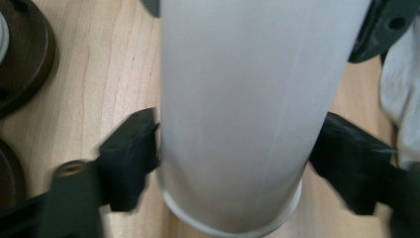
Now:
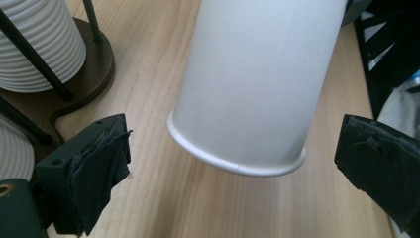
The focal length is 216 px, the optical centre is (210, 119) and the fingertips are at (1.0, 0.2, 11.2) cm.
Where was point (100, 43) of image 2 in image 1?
[25, 10]
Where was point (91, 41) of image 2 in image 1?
[12, 10]
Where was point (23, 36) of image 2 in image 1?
out of view
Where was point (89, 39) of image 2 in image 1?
[8, 7]
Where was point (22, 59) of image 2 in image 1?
out of view
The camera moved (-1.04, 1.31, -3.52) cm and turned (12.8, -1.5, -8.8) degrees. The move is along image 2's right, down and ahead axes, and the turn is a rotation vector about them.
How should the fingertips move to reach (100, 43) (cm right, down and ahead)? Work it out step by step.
In image 1: (25, 10)
Lens distortion: small
Without the rotation = (25, 10) rotated by (-12.8, 1.5, 8.8) degrees = (64, 44)
Disparity in x = 64 - 100 = -36 px
Pixels from centre = 64 - 210 = -146 px
Depth = (focal length * move right - pixels from centre * move ahead) / disparity = (216 * (-1.04) - (-146) * (-3.52)) / (-36) = (-224.64 - 513.92) / (-36) = -738.56 / (-36) = 20.5 cm
Right of the camera = (x - centre x) * depth / focal length = (100 - 210) * 20.5 / 216 = -10.4 cm
Down from the camera = (y - centre y) * depth / focal length = (43 - 119) * 20.5 / 216 = -7.2 cm
Offset = (right, down, depth) - fingertips = (-10.4, -7.2, 20.5) - (1.0, 0.2, 11.2) = (-11.4, -7.4, 9.3) cm
Between the fingers? no
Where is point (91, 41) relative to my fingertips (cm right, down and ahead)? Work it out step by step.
In image 1: (12, 10)
Lens distortion: small
Without the rotation = (12, 10) rotated by (-12.8, 1.5, 8.8) degrees = (53, 42)
Disparity in x = 53 - 91 = -38 px
Pixels from centre = 53 - 210 = -157 px
Depth = (focal length * move right - pixels from centre * move ahead) / disparity = (216 * (-1.04) - (-157) * (-3.52)) / (-38) = (-224.64 - 552.64) / (-38) = -777.28 / (-38) = 20.5 cm
Right of the camera = (x - centre x) * depth / focal length = (91 - 210) * 20.5 / 216 = -11.3 cm
Down from the camera = (y - centre y) * depth / focal length = (41 - 119) * 20.5 / 216 = -7.4 cm
Offset = (right, down, depth) - fingertips = (-11.3, -7.4, 20.5) - (1.0, 0.2, 11.2) = (-12.3, -7.6, 9.3) cm
Between the fingers? no
